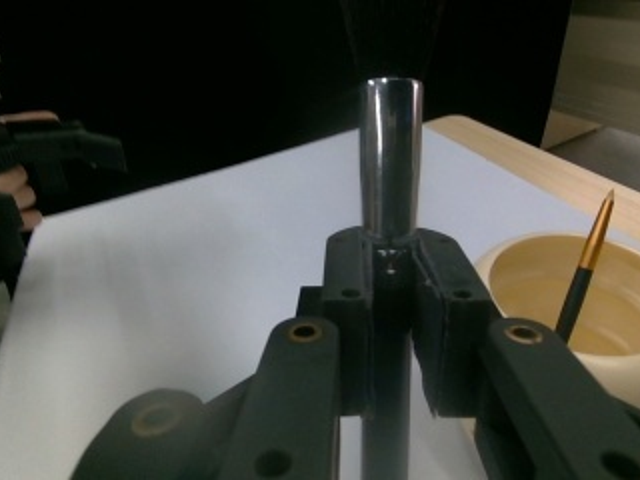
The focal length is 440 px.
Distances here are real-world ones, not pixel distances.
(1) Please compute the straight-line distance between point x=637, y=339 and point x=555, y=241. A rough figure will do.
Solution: approximately 0.06 m
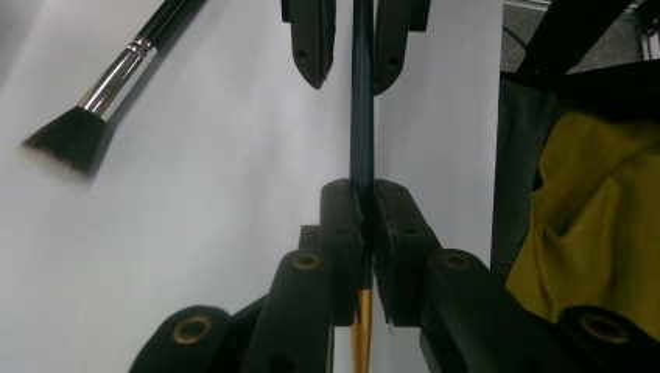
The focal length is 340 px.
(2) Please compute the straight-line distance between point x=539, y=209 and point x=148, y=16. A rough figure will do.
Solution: approximately 0.28 m
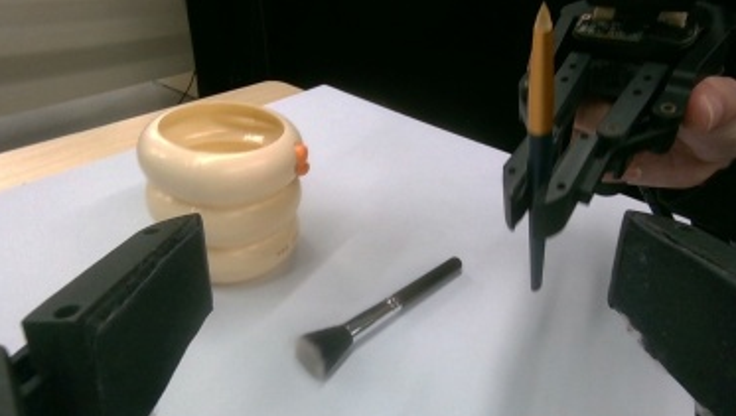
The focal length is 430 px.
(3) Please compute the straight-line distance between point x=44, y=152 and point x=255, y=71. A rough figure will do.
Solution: approximately 1.21 m
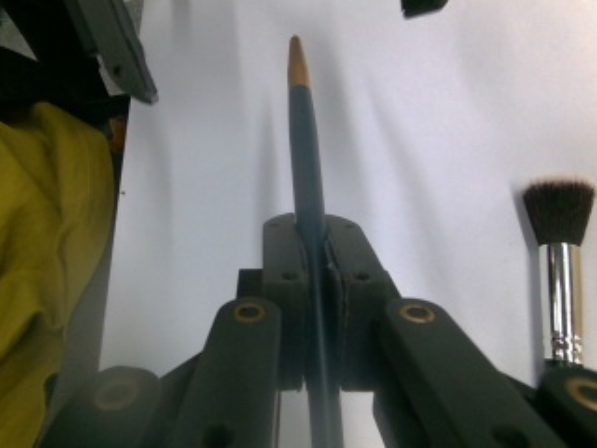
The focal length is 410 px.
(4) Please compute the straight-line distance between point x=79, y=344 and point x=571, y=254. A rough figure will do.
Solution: approximately 0.26 m
